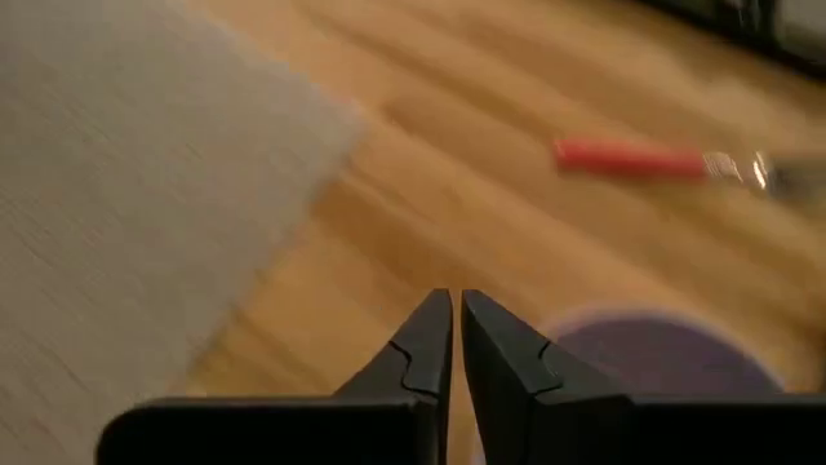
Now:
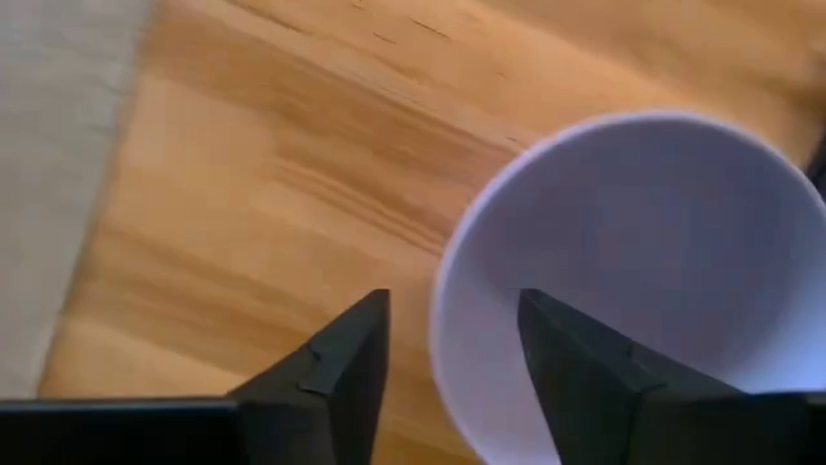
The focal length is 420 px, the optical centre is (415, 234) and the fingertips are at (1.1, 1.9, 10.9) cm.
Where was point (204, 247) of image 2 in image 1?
[306, 348]
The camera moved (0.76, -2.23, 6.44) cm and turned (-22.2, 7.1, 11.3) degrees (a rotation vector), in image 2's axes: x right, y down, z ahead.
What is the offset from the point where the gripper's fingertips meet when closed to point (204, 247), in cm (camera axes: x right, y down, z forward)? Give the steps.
Same point in image 1: (306, 348)
Lens distortion: small
With the camera's turn undone = (306, 348) rotated by (22.2, -7.1, -11.3) degrees = (262, 209)
Disparity in x = 262 - 204 = 58 px
Pixels from centre = 262 - 415 = -153 px
Depth = (focal length × move right - pixels from centre × move ahead) / disparity = (420 × 0.76 - (-153) × 6.44) / 58 = (319.2 - (-985.32)) / 58 = 1304.52 / 58 = 22.5 cm
Right of the camera = (x - centre x) × depth / focal length = (204 - 415) × 22.5 / 420 = -11.3 cm
Down from the camera = (y - centre y) × depth / focal length = (247 - 234) × 22.5 / 420 = 0.7 cm
From the fingertips = (right, down, depth) - fingertips = (-11.3, 0.7, 22.5) - (1.1, 1.9, 10.9) = (-12.4, -1.2, 11.6) cm
Between the fingers? no
